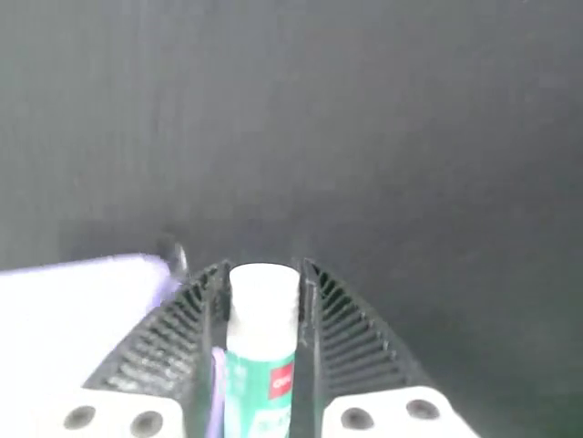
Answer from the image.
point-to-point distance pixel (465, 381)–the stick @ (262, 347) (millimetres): 118
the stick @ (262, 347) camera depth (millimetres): 125
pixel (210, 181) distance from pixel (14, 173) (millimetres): 123
